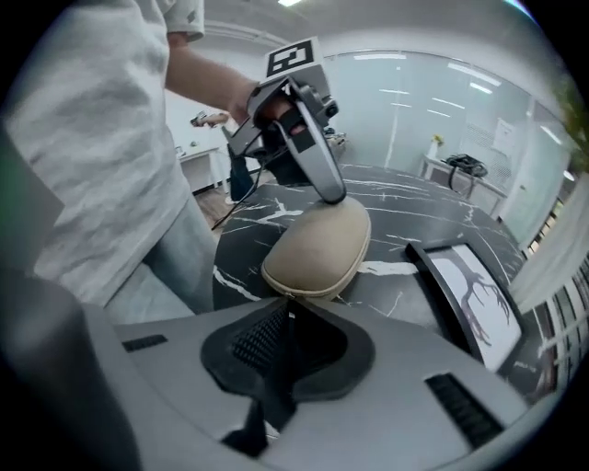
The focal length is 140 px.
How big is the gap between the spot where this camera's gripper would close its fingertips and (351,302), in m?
0.07

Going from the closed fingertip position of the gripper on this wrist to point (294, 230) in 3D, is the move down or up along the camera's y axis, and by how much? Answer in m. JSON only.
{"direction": "up", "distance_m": 0.053}

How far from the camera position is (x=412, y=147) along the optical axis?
1590 mm

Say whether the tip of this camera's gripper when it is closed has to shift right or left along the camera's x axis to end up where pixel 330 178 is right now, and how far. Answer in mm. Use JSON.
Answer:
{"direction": "right", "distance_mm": 42}

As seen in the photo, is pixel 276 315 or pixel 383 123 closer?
pixel 276 315

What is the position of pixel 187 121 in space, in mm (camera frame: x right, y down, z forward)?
(-1739, -1771, 1557)

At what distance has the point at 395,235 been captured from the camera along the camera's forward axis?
192 millimetres

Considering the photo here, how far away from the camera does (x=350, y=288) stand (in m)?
0.13

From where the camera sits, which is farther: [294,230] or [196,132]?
[196,132]

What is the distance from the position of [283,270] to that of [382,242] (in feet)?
0.51

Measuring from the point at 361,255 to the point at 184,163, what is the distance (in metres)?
2.89

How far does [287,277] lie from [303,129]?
0.459ft

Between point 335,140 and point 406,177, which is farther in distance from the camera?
point 335,140

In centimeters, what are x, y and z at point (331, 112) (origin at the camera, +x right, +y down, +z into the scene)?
(4.9, -15.6, 14.7)

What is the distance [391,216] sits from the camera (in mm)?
233

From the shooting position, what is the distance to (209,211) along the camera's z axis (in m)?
1.77

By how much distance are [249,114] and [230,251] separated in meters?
0.17

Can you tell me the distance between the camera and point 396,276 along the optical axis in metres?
0.14

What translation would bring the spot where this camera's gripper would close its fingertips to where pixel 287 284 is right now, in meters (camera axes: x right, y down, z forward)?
(0.002, -0.008, 0.003)

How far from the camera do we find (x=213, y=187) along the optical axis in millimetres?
2454

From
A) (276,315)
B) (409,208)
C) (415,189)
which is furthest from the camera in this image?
(415,189)

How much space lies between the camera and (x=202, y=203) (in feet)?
6.52

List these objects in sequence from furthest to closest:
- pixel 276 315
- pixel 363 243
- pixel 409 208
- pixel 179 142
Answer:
pixel 179 142 → pixel 409 208 → pixel 363 243 → pixel 276 315

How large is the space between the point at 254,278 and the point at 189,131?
2.82m

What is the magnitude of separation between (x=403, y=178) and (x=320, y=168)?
50.8 centimetres

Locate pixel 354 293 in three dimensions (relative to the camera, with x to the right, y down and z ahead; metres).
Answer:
(0.062, 0.065, 0.128)

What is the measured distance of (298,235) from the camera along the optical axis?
12.6 centimetres
